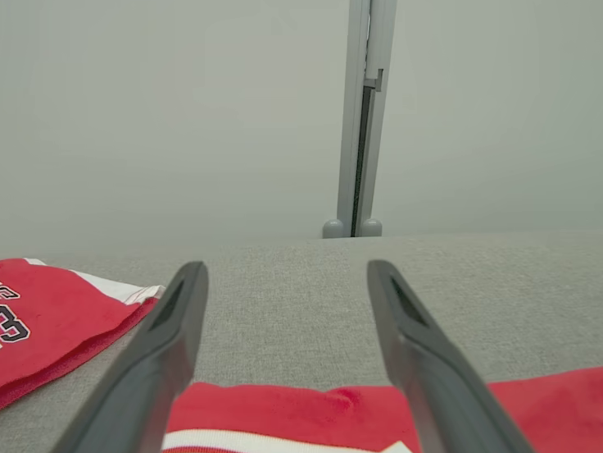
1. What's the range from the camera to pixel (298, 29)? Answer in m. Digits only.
0.624
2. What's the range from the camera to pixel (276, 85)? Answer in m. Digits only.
0.655
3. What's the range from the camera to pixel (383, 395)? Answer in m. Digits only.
0.212
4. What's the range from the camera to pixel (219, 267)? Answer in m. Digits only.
0.370
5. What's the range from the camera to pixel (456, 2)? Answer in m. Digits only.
0.628
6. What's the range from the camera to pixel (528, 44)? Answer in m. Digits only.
0.665
